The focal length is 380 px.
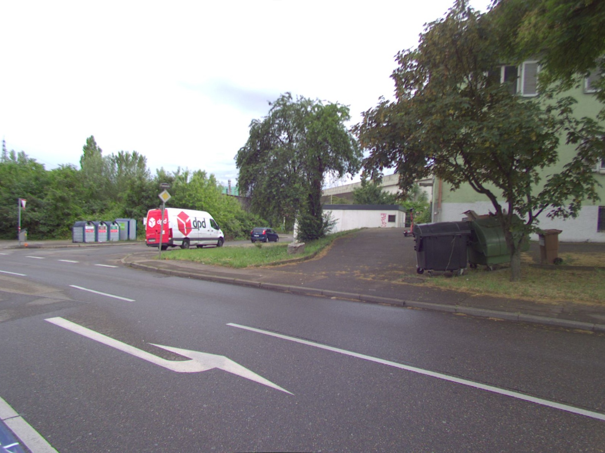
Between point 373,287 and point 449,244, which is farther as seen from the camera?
point 449,244

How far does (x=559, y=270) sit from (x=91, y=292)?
37.7 feet

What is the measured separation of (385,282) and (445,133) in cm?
392

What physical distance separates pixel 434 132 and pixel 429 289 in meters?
3.61

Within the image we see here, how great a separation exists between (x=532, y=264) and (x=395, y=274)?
138 inches

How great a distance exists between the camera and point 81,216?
3475 centimetres

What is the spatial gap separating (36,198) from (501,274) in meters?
40.7

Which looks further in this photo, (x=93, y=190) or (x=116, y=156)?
(x=116, y=156)

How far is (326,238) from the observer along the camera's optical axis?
18.6m

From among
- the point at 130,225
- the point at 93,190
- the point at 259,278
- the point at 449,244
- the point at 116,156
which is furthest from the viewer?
the point at 116,156

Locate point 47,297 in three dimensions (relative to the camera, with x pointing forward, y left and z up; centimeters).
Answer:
(801, 564, -153)

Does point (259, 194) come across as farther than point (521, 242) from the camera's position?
Yes

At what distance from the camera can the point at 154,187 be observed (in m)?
37.1

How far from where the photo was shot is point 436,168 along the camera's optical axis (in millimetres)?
11874

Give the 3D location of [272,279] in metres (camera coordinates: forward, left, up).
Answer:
(10.76, 0.87, -1.46)

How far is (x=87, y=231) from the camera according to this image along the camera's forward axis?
2838 cm

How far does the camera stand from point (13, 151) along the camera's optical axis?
1734 inches

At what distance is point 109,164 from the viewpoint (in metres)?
42.7

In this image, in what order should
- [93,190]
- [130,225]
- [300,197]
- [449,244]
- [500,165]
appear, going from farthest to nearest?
[93,190] → [130,225] → [300,197] → [449,244] → [500,165]

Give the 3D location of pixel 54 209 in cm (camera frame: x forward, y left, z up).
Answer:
(3377, 2308, 157)

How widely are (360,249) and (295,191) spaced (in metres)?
3.58

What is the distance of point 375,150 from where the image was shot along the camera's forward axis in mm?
8942

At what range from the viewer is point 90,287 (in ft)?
31.8
